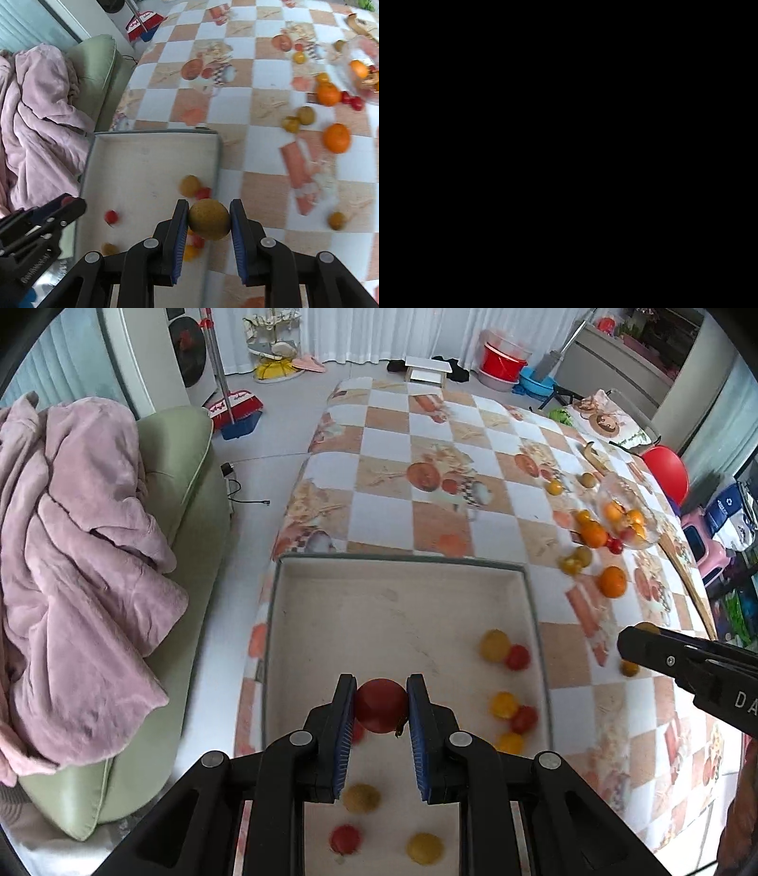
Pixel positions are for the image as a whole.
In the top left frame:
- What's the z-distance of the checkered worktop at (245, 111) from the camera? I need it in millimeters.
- 272 millimeters
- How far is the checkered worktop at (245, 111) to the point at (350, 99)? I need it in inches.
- 6.5 inches
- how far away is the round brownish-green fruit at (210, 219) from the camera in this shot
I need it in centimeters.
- 10.2 centimeters
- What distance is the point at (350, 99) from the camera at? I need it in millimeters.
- 204 millimeters
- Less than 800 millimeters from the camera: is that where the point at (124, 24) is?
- Nope
